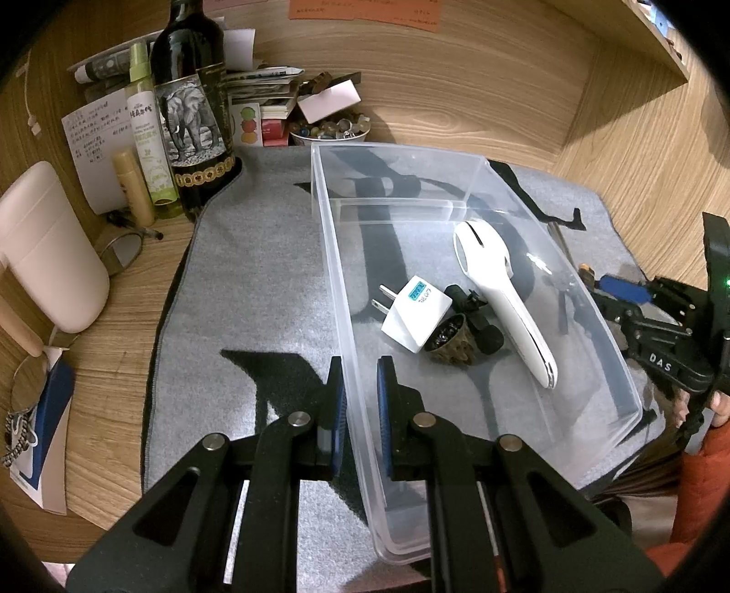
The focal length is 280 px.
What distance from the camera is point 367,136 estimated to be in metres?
0.39

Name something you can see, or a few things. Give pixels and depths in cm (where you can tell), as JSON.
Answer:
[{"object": "white plug adapter", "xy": [418, 315], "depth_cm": 15.6}, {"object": "pale pink container", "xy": [46, 256]}, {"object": "clear plastic bin", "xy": [397, 148]}, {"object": "grey mat", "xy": [256, 274], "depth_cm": 21.1}, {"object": "green spray bottle", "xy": [148, 137], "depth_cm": 18.5}, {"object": "dark wine bottle", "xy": [196, 123], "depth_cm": 17.5}]

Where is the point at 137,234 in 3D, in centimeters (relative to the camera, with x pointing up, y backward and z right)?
(7.1, -24.3, -26.8)

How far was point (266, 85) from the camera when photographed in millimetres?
220

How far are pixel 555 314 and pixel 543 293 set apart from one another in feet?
0.06

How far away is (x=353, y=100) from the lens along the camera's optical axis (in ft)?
0.94

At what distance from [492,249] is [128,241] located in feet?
1.24

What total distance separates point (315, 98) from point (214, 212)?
0.608 feet

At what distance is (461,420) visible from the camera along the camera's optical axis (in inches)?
6.24

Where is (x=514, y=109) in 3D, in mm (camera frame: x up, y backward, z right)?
(326, -361, 263)

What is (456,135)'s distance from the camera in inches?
16.00

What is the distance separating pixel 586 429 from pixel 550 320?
98 millimetres

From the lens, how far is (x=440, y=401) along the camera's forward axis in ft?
0.54

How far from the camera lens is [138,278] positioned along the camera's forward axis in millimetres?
210

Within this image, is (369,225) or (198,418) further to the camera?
(369,225)

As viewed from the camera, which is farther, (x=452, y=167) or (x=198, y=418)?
(x=452, y=167)

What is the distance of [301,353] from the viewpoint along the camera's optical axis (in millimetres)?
175

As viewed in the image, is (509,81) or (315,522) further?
(509,81)
